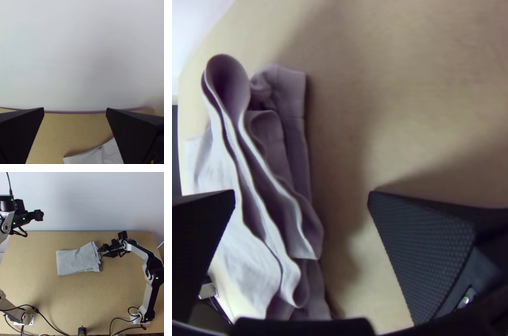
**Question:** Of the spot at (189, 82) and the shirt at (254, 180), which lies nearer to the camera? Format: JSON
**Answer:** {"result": "shirt at (254, 180)"}

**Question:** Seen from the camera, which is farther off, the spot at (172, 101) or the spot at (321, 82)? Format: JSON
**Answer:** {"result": "spot at (172, 101)"}

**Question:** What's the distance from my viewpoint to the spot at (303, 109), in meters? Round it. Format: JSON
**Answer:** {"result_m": 0.14}

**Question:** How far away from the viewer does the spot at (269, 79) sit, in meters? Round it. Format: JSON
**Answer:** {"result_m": 0.13}

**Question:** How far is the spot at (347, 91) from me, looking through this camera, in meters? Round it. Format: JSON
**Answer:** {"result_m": 0.12}

